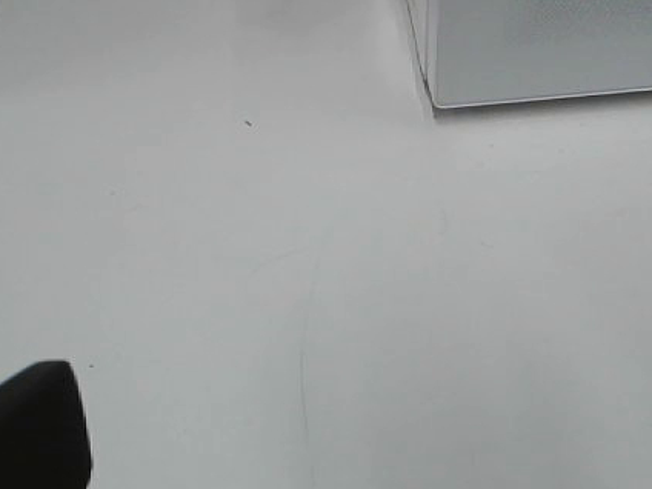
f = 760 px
> Less than 730 millimetres from the camera: is that where point (509,277) is? Reply YES or NO.
YES
> how far away is point (509,432) from the camera in this shot
In mm, please.
The distance from the camera to point (509,432) is 367 millimetres.
> Report the depth value at point (305,345). In mm, please.
Seen from the camera, point (305,345) lies at a depth of 414 millimetres.
